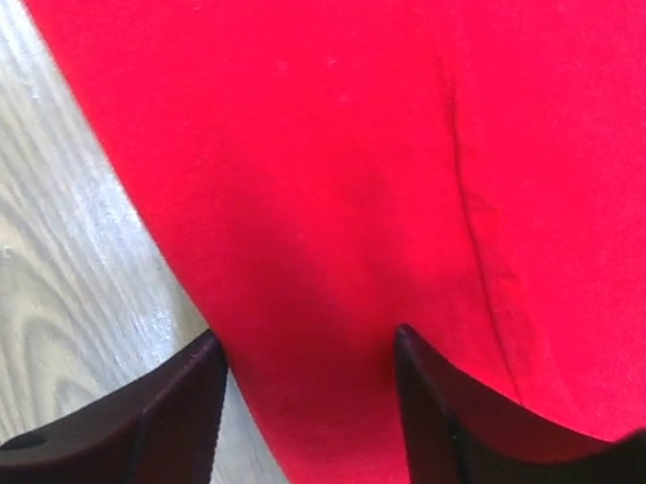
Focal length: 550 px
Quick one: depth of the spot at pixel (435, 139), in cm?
13.8cm
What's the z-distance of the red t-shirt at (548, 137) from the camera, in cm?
14.0cm
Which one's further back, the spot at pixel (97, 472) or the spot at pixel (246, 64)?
the spot at pixel (246, 64)
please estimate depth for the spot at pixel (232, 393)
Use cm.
15.8cm
